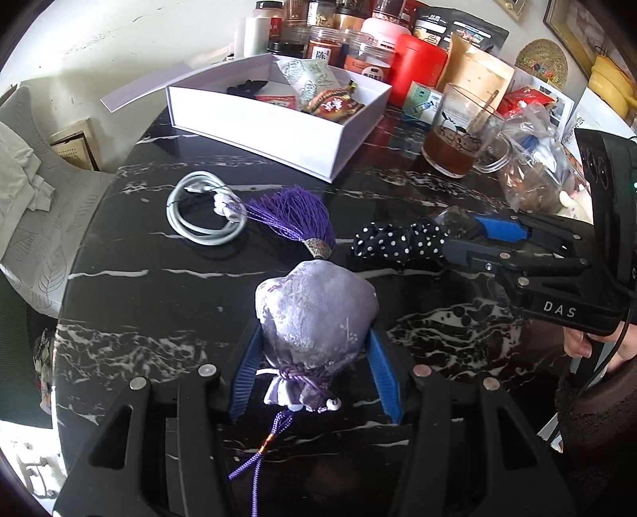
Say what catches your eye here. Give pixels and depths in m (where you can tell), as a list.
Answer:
- coiled grey cable (199,213)
- lavender brocade sachet (315,314): 0.098 m
- black polka-dot bow (398,241): 0.163 m
- purple tassel (293,217): 0.170 m

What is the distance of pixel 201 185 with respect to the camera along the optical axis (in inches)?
7.19

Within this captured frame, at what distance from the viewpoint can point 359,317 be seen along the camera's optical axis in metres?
0.101

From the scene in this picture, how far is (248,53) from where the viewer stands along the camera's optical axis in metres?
0.350

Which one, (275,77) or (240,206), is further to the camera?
(275,77)

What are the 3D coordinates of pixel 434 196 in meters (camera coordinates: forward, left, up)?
(0.246, -0.133, 0.067)

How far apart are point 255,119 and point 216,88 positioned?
0.524 ft

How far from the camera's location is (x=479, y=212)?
0.252m

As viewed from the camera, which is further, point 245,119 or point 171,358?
point 245,119

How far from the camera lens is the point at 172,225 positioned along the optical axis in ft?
0.556

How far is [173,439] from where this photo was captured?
0.298 ft

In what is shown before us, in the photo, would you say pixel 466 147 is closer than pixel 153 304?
No

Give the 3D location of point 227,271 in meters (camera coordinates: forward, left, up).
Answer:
(0.158, 0.059, -0.010)

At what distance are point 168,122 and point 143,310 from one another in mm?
266

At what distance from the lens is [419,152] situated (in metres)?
0.298

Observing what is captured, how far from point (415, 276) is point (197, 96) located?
0.279m

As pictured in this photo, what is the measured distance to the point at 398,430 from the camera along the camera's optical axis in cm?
11.7

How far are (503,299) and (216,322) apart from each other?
9.82 inches
